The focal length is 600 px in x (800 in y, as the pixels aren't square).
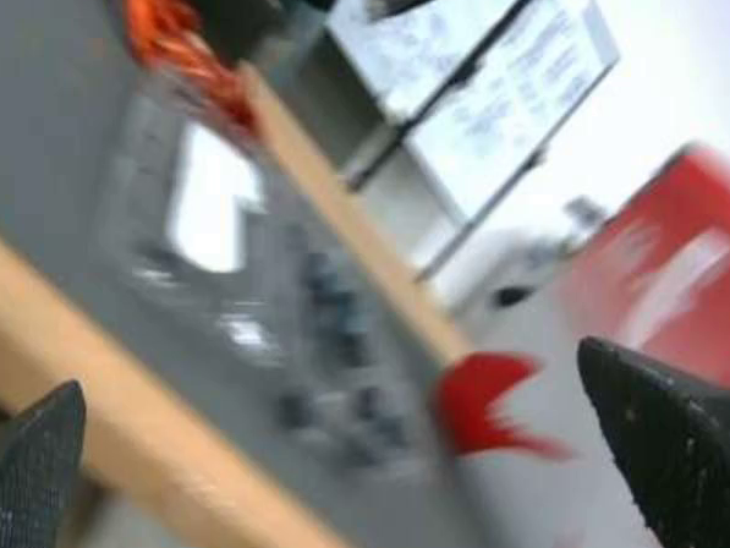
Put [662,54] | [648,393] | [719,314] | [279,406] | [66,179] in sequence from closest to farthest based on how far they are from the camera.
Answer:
[648,393] → [66,179] → [279,406] → [719,314] → [662,54]

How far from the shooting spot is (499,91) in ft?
9.49

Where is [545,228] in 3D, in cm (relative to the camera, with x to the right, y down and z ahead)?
(93.3, -17.4, 330.7)

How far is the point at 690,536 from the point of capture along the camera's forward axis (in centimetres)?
9.5

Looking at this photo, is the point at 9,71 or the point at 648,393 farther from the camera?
the point at 9,71

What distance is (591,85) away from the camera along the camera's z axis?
298.7cm

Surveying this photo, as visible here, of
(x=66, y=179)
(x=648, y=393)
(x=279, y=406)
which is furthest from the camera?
(x=279, y=406)

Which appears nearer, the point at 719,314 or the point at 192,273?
the point at 192,273

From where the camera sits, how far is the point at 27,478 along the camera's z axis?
87mm

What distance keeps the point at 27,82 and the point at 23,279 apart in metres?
0.11

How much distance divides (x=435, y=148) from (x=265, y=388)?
2734mm

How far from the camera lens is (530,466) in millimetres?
541

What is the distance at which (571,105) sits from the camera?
9.848 ft

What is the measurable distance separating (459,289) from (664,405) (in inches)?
131.25

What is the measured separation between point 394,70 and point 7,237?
2661 millimetres

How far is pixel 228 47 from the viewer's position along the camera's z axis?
0.67 m

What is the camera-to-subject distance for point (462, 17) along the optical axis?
2719 mm

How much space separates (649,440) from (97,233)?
23.1cm

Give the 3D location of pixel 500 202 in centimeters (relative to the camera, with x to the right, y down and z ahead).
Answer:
(68.9, -27.4, 324.9)

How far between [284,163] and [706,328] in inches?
15.98

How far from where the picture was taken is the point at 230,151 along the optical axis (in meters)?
0.38

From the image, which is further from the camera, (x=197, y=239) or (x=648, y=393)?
(x=197, y=239)

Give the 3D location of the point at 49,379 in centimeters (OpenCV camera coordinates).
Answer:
(-10.8, 2.7, 19.0)
